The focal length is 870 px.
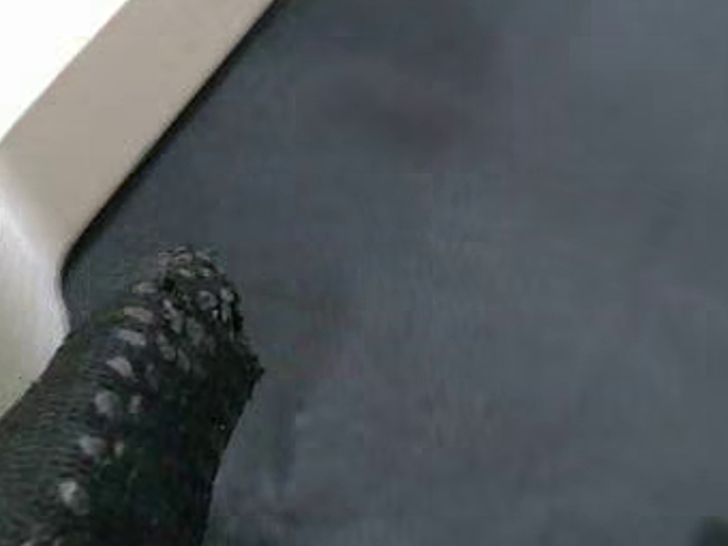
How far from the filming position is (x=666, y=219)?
0.615 ft

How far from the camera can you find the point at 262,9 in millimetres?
233

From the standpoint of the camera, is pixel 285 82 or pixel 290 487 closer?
pixel 290 487

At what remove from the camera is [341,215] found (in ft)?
0.649

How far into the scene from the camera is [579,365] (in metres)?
0.169

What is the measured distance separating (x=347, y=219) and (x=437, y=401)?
0.166ft

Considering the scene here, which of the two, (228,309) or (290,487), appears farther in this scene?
(290,487)

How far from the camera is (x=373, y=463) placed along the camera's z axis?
0.162 m

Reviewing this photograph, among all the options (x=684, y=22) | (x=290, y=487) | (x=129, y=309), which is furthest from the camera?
(x=684, y=22)

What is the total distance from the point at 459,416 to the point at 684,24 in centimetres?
12.9

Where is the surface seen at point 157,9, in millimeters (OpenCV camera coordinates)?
(-46, -59, 197)

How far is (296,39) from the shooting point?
0.770 feet

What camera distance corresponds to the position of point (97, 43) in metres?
0.183

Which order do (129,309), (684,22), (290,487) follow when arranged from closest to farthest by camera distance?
(129,309)
(290,487)
(684,22)

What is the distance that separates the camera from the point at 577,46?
22.3 centimetres

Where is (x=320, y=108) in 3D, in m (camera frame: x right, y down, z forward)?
(-0.010, -0.041, 0.219)

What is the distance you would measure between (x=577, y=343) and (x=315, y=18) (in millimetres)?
122

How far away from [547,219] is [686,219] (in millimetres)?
31

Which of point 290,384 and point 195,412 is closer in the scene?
point 195,412

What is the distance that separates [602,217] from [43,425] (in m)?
0.146

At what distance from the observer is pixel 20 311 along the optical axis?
16.3cm

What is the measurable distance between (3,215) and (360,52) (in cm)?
10.8

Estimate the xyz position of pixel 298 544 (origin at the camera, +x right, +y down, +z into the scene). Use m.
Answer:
(-0.011, 0.048, 0.155)
